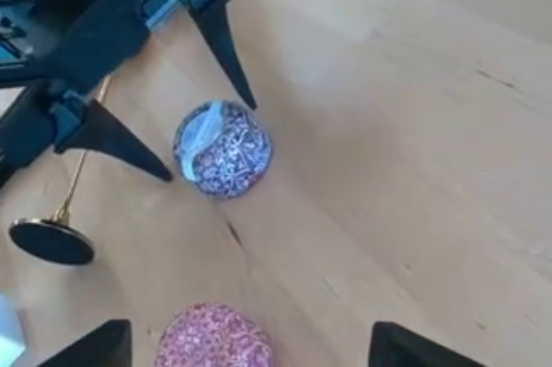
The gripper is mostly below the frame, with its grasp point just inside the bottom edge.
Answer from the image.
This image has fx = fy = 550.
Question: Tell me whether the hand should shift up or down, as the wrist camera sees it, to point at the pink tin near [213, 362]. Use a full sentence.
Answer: For the jaws to point directly at the pink tin near [213, 362], the camera frame direction is down.

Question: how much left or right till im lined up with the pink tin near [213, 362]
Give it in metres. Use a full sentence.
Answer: I need to move sideways to line up with the pink tin near [213, 362], and the move is 0.007 meters to the left.

